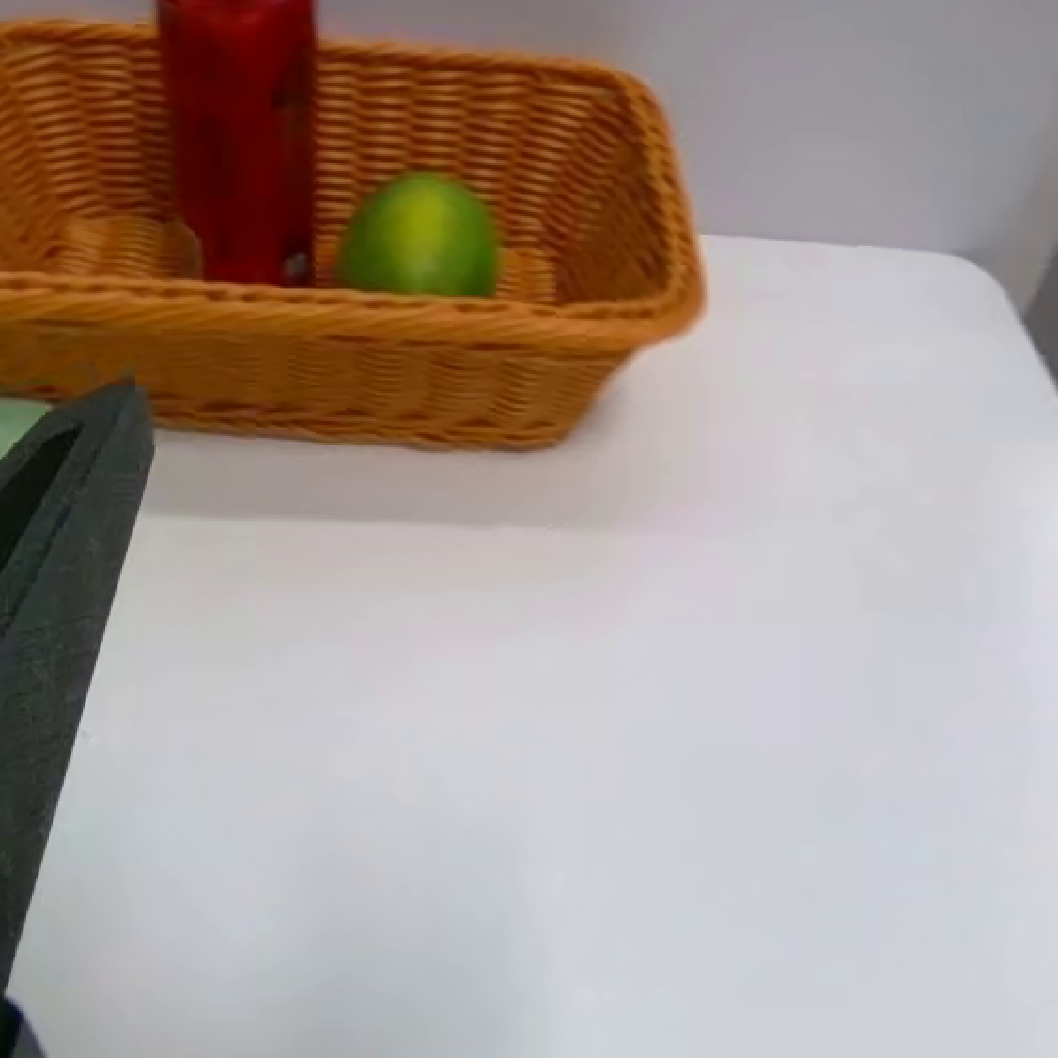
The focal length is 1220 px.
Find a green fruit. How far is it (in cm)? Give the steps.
Location: (416, 250)
Edge pixels: (348, 229), (498, 237)
Apparent size = sqrt((498 - 348)**2 + (237 - 229)**2) = 150 px
True size ~ 5.7 cm
Distance = focal length * true size / apparent size = 1220 * 5.7 / 150 = 46.4 cm
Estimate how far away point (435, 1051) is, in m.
0.315
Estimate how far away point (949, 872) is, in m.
0.368
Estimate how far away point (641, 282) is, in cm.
44.9
